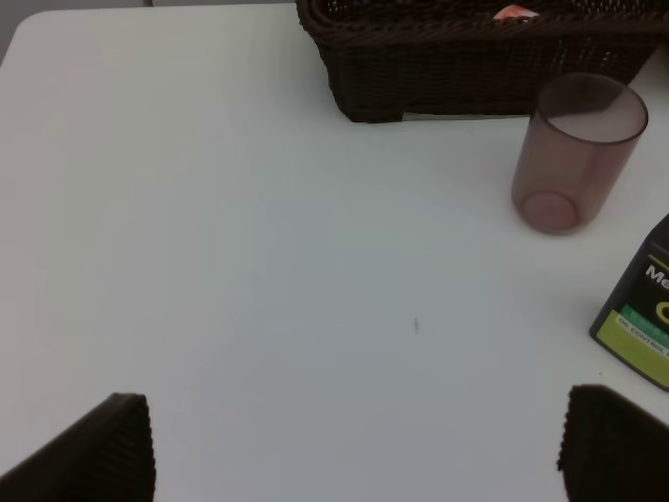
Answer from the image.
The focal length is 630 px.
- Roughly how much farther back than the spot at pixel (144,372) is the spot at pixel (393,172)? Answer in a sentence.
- Relative to the spot at pixel (144,372), the spot at pixel (393,172) is further back by 0.119m.
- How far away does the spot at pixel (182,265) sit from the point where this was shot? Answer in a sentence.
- Seen from the camera, the spot at pixel (182,265) lies at a depth of 0.463m.
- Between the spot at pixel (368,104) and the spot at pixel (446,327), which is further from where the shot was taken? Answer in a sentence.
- Of the spot at pixel (446,327) and the spot at pixel (368,104), the one farther from the camera is the spot at pixel (368,104).
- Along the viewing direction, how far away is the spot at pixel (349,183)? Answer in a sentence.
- From where the picture was taken, the spot at pixel (349,183) is about 0.518m away.
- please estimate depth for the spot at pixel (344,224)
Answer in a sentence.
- In camera coordinates, the spot at pixel (344,224) has a depth of 0.488m.
